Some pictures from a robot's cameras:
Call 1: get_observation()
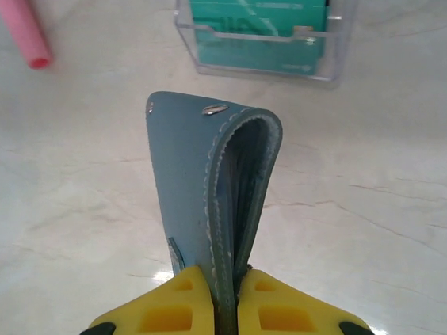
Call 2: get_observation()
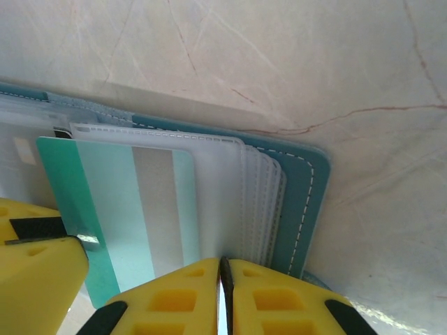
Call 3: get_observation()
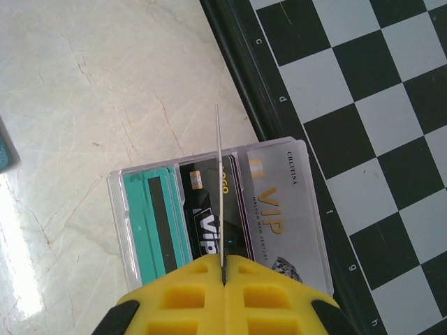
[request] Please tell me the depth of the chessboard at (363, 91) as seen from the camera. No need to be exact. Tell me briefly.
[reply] Roughly 18 cm.
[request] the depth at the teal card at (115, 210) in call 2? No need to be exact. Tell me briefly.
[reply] Depth: 9 cm.
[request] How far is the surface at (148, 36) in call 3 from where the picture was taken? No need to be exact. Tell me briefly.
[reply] It's 21 cm away.
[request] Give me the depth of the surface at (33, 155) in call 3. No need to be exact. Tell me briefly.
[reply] Maybe 19 cm.
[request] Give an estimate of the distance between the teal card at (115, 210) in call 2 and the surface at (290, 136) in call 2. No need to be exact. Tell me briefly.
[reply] The distance is about 6 cm.
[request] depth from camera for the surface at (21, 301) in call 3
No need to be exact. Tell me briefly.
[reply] 19 cm, roughly.
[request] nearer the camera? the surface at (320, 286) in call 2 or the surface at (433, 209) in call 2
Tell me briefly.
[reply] I'd say the surface at (433, 209) in call 2.
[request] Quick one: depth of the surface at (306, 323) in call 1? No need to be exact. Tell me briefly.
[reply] The surface at (306, 323) in call 1 sits about 7 cm away.
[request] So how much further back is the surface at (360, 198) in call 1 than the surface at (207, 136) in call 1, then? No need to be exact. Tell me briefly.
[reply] Looks like 13 cm.
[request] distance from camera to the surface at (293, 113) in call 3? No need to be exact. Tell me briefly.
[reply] 18 cm from the camera.
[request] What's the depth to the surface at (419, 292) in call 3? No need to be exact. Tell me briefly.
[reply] I'd estimate 18 cm.
